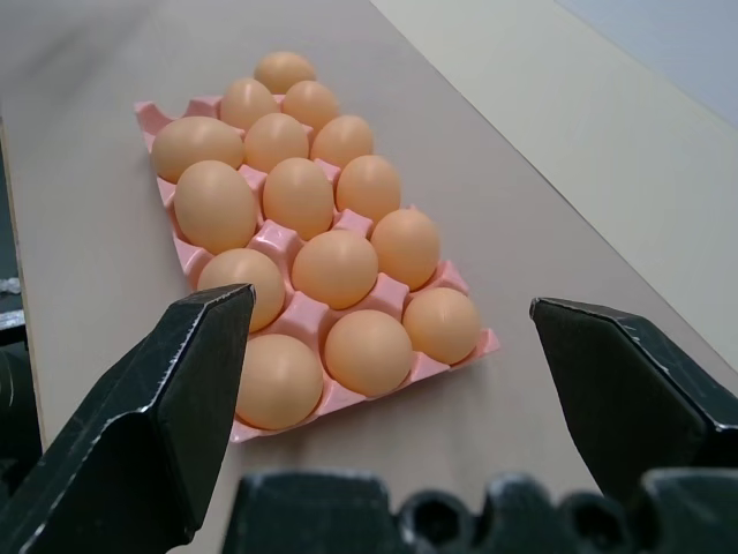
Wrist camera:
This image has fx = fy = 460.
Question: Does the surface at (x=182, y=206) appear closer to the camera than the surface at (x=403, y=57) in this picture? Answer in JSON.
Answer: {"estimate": true}

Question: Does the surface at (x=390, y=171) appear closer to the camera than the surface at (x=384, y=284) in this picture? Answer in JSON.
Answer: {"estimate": false}

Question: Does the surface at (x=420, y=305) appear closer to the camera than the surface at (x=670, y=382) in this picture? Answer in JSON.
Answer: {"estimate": false}

